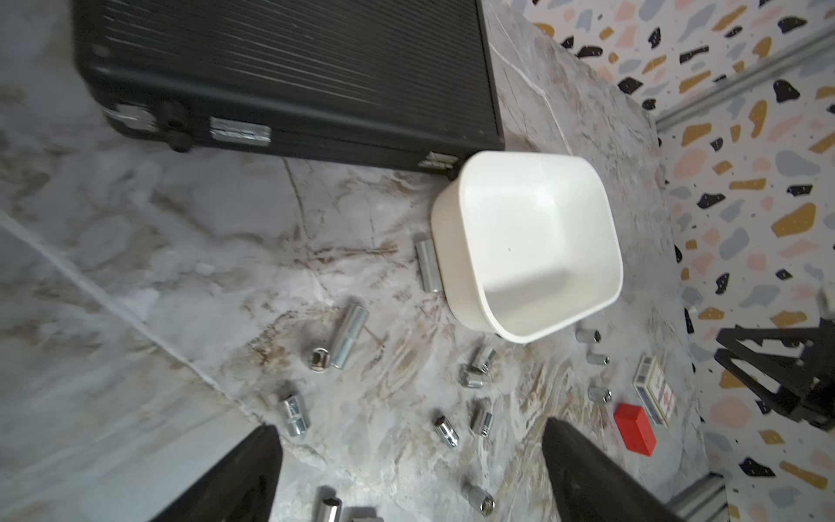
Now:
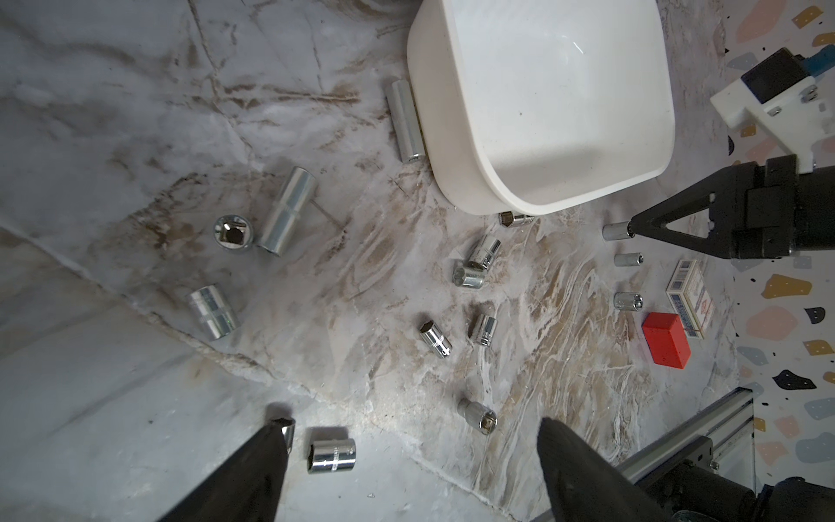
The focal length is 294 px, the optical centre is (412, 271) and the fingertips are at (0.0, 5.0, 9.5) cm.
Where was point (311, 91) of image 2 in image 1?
[366, 247]
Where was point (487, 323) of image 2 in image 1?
[486, 418]
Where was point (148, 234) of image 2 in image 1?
[256, 356]
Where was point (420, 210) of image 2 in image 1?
[436, 326]
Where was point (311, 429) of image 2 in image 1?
[350, 509]
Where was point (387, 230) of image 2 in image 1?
[412, 343]
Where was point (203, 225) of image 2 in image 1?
[291, 347]
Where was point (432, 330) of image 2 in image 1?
[444, 424]
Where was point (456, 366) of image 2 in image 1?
[461, 454]
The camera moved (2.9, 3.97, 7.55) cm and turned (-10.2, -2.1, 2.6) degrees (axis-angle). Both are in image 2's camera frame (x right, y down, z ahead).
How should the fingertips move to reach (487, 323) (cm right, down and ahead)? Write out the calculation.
Same point in image 1: (486, 418)
Lens distortion: small, but non-square pixels can throw off triangulation
Estimated depth ≈ 22.7 cm
Right of the camera ≈ 5.8 cm
Down from the camera ≈ 3.8 cm
Offset = (right, down, depth) − fingertips = (5.8, 3.8, 22.7) − (0.0, 5.0, 9.5) = (5.8, -1.2, 13.2) cm
Between the fingers? no
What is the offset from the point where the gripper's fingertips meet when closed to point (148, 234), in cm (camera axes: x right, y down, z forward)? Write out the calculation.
Same point in image 1: (256, 356)
Lens distortion: small
Without the rotation = (256, 356) rotated by (10.2, 2.1, -2.6) degrees = (277, 307)
Parallax in x = 277 − 148 = 129 px
Pixels from centre = 277 − 412 = -135 px
Depth = (focal length × move right − pixels from centre × move ahead) / parallax = (294 × 2.9 − (-135) × 7.55) / 129 = (852.6 − (-1019.25)) / 129 = 1871.85 / 129 = 14.5 cm
Right of the camera = (x − centre x) × depth / focal length = (148 − 412) × 14.5 / 294 = -13.0 cm
Down from the camera = (y − centre y) × depth / focal length = (234 − 271) × 14.5 / 294 = -1.8 cm
Offset = (right, down, depth) − fingertips = (-13.0, -1.8, 14.5) − (0.0, 5.0, 9.5) = (-13.0, -6.8, 5.0) cm
Between the fingers? no
